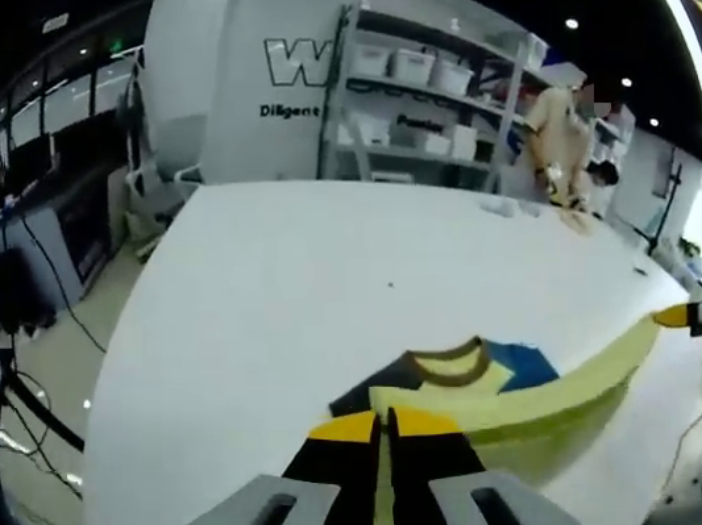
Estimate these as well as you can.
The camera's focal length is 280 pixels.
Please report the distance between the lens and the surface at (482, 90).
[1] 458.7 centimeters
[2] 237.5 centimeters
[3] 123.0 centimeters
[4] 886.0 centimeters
[2]
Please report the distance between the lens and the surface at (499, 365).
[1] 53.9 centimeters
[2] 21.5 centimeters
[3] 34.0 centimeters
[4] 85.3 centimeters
[3]
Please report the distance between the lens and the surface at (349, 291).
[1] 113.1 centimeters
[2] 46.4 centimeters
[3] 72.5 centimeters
[2]
